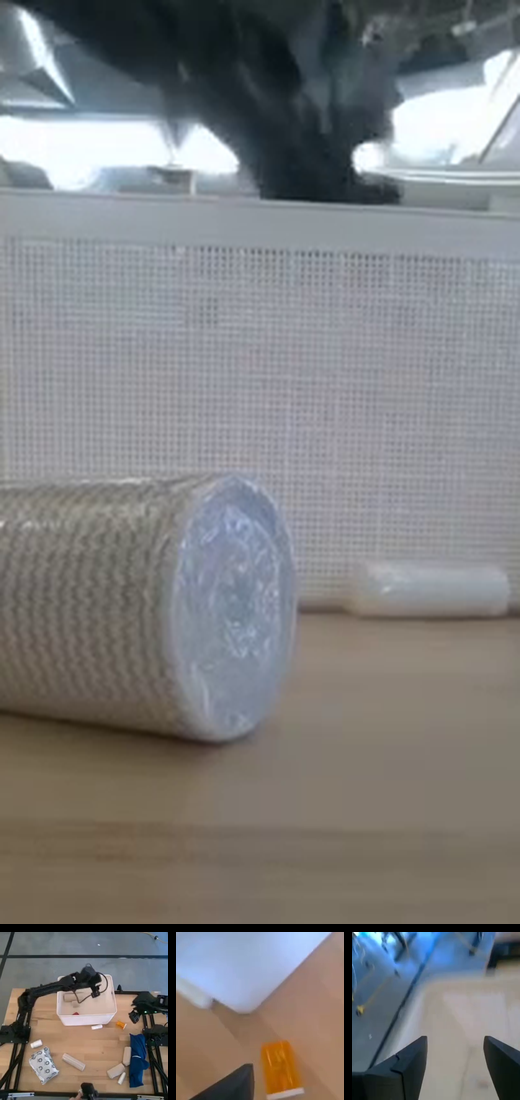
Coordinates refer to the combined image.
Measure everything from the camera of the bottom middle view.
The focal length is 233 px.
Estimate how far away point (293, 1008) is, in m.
0.321
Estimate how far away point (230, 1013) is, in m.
0.327
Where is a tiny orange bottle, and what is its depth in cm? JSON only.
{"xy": [280, 1070], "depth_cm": 29.2}
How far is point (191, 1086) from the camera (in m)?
0.316
